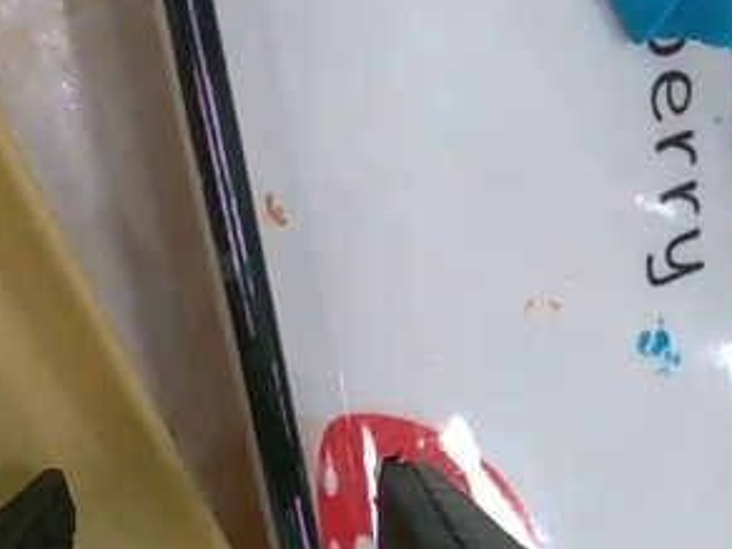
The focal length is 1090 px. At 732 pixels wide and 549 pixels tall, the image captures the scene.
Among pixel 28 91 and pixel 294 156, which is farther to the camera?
pixel 294 156

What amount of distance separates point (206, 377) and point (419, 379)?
0.134 ft

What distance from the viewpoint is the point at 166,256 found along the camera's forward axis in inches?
6.05

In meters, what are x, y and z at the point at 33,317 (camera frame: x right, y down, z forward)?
(-0.044, 0.006, 0.140)

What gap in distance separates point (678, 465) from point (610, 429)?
0.079 ft

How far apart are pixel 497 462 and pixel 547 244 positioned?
40mm

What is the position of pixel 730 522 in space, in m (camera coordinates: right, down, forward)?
(0.079, 0.055, 0.244)

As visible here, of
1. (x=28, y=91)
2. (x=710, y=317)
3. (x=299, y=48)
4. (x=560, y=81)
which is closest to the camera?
(x=28, y=91)

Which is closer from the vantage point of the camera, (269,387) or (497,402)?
(269,387)

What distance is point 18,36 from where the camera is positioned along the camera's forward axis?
0.137 m

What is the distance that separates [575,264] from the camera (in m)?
0.202

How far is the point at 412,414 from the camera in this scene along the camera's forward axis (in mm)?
185

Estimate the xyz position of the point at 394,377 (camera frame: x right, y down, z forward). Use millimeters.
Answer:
(4, 17, 181)

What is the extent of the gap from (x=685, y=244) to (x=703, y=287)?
11 millimetres

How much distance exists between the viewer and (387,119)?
0.172 m

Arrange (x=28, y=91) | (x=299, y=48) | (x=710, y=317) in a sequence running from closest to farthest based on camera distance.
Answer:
(x=28, y=91) < (x=299, y=48) < (x=710, y=317)

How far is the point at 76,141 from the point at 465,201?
2.70 inches

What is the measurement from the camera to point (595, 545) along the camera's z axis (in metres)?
0.218

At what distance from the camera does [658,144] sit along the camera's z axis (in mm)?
210

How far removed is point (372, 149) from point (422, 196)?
0.013 m

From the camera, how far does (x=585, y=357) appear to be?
0.208 m

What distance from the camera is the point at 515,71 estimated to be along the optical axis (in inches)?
7.34
